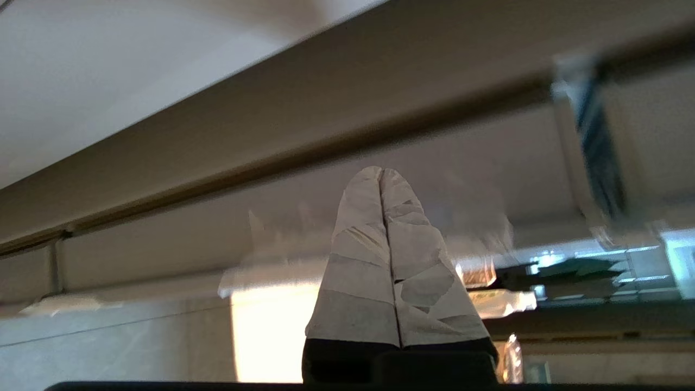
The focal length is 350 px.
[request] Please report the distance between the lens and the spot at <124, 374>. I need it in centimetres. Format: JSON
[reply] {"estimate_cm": 101.3}
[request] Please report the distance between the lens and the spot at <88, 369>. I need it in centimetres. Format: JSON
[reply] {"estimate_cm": 95.6}
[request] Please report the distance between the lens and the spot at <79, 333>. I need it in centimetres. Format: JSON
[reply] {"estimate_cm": 95.7}
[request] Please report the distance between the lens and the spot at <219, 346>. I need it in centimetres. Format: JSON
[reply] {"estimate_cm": 131.4}
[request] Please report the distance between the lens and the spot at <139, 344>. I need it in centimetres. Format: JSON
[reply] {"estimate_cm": 108.3}
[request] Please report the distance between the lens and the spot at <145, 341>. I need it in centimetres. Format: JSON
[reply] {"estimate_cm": 109.9}
